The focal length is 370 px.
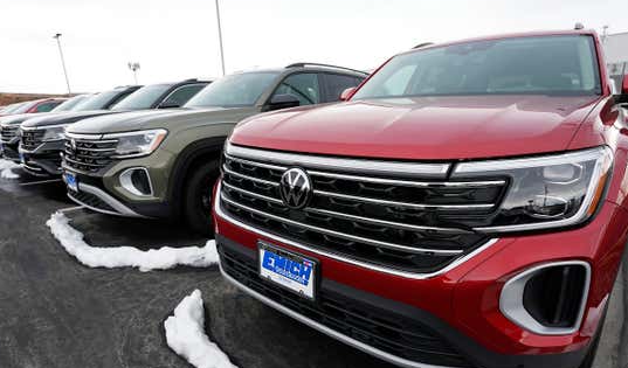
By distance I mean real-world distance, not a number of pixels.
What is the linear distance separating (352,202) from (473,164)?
0.44 metres

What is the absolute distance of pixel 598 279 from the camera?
1.17 meters

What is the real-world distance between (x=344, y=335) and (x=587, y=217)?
951 millimetres

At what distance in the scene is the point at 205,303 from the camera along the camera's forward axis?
2.45 meters

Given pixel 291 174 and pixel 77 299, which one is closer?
pixel 291 174

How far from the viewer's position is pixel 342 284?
4.61 feet

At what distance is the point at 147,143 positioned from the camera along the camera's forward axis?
321 cm

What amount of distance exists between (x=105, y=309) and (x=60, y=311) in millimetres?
286

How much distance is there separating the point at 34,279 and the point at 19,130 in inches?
162

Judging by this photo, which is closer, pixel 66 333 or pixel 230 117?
pixel 66 333

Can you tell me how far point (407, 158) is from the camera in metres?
1.25

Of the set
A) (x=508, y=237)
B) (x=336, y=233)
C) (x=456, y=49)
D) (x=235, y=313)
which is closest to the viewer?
(x=508, y=237)

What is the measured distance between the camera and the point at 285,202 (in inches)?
61.4

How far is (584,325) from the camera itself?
1.19 meters

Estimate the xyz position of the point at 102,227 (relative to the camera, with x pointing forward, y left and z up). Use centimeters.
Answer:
(402, 226, -46)

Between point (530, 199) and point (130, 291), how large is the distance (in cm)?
257

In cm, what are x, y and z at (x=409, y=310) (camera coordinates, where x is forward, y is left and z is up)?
(125, -32, -43)

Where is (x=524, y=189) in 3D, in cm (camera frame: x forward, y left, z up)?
(117, -67, -2)

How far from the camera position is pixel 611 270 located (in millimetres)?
1257

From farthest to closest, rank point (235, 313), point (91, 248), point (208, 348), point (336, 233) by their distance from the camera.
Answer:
point (91, 248), point (235, 313), point (208, 348), point (336, 233)

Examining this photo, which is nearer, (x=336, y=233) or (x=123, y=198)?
(x=336, y=233)

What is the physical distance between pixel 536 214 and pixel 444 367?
602 millimetres

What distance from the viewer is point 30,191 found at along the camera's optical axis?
605 cm
